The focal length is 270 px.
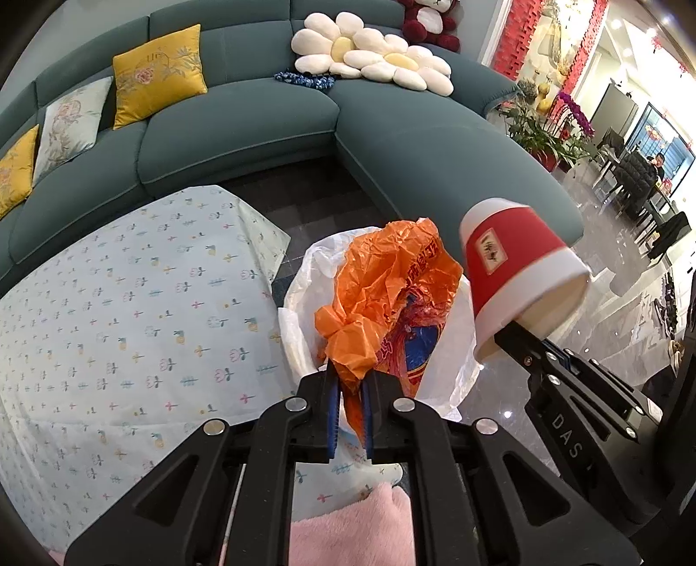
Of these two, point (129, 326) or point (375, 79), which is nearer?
point (129, 326)

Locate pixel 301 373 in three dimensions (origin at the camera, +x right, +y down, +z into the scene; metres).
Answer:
(-0.047, 0.090, 0.252)

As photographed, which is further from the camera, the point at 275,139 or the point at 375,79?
the point at 375,79

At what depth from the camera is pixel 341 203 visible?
1062 mm

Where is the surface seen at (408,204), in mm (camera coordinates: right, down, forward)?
(144, -188, 616)

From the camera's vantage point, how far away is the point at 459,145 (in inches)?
26.40

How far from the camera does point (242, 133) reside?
27.04 inches

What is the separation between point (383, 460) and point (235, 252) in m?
0.345

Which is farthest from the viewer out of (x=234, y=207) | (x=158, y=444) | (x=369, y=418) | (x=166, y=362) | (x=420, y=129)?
(x=420, y=129)

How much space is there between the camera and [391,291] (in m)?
0.124

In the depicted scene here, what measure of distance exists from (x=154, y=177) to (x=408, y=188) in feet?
2.439

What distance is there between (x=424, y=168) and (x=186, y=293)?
0.576m

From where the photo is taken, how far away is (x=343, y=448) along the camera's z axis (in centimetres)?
24.7

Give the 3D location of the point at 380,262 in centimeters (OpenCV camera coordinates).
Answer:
(1.6, -1.0, 13.1)

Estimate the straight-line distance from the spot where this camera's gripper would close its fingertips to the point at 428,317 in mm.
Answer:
46

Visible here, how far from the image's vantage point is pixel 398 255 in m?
0.133

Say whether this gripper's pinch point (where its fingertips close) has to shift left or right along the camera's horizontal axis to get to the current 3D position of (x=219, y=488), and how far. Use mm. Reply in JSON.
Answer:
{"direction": "left", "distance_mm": 32}

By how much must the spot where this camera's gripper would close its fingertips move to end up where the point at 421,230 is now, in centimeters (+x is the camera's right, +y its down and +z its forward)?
(4.1, -6.4, 1.4)

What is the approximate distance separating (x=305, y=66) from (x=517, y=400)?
159.5cm

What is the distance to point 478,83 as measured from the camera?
0.951 m

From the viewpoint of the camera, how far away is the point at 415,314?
5.29 inches

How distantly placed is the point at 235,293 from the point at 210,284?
0.131 ft

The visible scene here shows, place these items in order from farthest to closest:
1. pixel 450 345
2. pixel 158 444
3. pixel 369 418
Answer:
1. pixel 450 345
2. pixel 158 444
3. pixel 369 418

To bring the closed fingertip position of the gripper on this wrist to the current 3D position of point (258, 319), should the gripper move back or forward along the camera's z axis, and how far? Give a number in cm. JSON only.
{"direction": "forward", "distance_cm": 17.6}

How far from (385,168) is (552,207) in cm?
54.4

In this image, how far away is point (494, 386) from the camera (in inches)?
29.30

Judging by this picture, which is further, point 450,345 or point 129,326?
point 450,345
